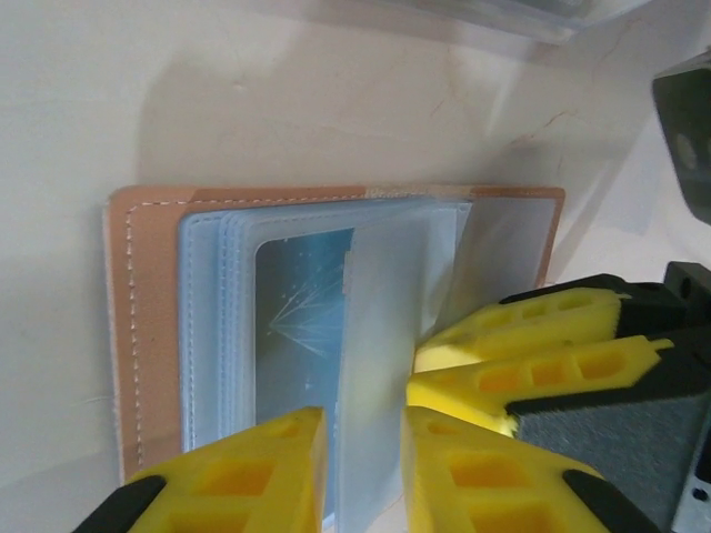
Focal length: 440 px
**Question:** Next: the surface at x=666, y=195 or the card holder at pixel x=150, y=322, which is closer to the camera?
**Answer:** the card holder at pixel x=150, y=322

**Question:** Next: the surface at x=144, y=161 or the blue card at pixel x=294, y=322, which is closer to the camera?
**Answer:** the surface at x=144, y=161

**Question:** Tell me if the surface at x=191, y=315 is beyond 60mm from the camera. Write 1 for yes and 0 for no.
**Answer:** 1

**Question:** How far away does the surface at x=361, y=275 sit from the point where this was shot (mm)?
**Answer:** 112mm

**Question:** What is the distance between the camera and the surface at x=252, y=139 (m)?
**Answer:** 0.092m

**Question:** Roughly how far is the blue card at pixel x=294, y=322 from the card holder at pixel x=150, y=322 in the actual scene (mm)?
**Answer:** 31mm

